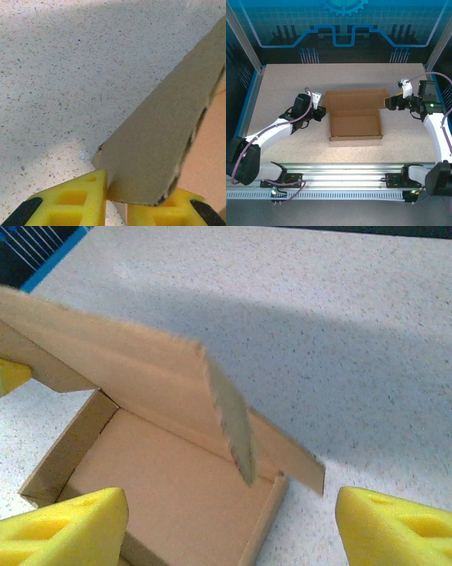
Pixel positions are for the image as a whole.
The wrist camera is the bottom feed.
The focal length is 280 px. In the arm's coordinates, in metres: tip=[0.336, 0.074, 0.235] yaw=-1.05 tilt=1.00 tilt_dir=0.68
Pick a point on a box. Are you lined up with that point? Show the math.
Box: pixel (162, 502)
Spot straight below the gripper: (286, 537)
Offset right in the picture ~ -0.140 m
Offset up in the picture ~ 0.041 m
Picture right, in the arm's axes = (cos(yaw), sin(yaw)) = (cos(-1.05), sin(-1.05)) = (0.498, -0.867)
Picture up, in the arm's axes = (-sin(yaw), cos(yaw)) = (0.867, 0.498)
Move = offset right * picture right + offset up * picture up = -0.140 * (0.498, -0.867) + 0.041 * (0.867, 0.498) = (-0.034, 0.142) m
Target = tip + move = (0.336, 0.074) + (-0.034, 0.142) = (0.302, 0.216) m
Distance to move = sqrt((-0.034)**2 + 0.142**2) = 0.146 m
Lined up (within 0.02 m)? 0.146 >= 0.02, so no
